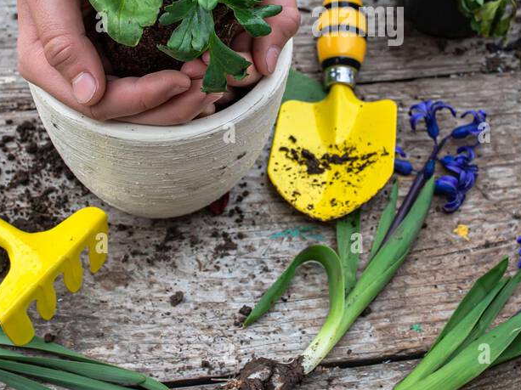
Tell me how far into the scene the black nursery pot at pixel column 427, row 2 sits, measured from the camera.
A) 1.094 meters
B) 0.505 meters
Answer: A) 1.094 meters
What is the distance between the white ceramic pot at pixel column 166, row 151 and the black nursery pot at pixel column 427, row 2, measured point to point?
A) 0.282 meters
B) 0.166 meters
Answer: A) 0.282 meters
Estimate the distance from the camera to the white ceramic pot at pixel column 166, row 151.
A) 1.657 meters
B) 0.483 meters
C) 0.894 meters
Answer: C) 0.894 meters
